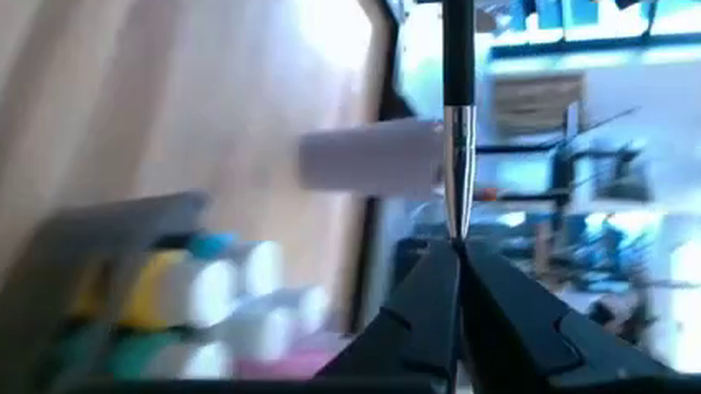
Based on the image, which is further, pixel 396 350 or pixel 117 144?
pixel 117 144

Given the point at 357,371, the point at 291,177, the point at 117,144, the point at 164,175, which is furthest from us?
the point at 291,177

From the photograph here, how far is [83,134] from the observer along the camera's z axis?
11.55 inches

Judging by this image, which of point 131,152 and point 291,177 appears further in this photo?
point 291,177

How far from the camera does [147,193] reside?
333 mm

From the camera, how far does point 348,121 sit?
59.4 centimetres

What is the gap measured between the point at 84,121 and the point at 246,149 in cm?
14.3

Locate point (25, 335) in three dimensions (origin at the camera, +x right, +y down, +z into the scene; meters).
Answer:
(-0.131, 0.056, 0.237)

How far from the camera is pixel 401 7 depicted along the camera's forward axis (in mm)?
688

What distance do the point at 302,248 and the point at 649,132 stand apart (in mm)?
4518

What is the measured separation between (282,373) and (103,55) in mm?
194

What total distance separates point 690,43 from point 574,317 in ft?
15.71

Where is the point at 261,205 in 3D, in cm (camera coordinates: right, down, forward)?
(-7.0, 0.6, 44.4)

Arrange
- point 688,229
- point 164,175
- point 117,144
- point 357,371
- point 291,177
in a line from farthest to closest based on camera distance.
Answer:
point 688,229 > point 291,177 > point 164,175 > point 117,144 > point 357,371

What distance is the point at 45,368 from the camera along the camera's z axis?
227 mm

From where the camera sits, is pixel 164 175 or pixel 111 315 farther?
pixel 164 175

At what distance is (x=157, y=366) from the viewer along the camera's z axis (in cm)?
22.1

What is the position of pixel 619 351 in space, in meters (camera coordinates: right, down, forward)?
(0.031, 0.018, 0.060)

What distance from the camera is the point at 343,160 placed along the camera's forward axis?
47.8 centimetres

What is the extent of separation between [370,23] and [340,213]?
0.24m

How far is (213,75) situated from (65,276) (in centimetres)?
18.8

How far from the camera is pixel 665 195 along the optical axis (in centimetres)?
425.7

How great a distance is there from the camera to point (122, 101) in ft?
1.03
